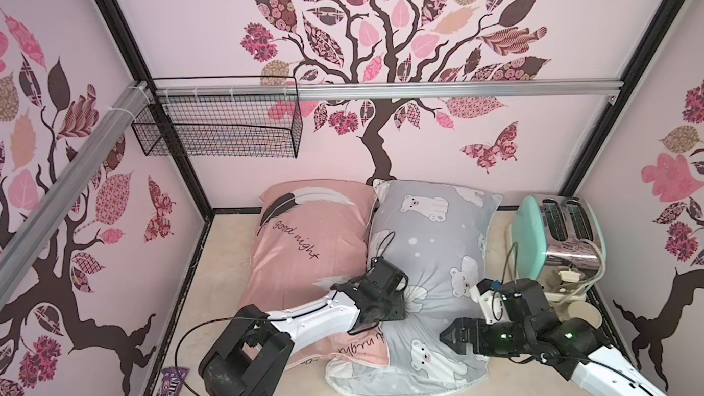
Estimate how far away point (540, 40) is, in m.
0.88
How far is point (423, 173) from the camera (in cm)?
120.8
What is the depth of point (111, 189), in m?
0.82
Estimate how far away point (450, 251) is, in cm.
92.5
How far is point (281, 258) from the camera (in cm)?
94.4
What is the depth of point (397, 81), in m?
0.96
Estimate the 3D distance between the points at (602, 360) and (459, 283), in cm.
38.8
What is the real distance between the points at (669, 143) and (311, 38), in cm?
84.8
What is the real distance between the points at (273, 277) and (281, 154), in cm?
30.1
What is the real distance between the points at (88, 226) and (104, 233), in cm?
5.5
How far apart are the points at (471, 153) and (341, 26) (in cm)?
53.5
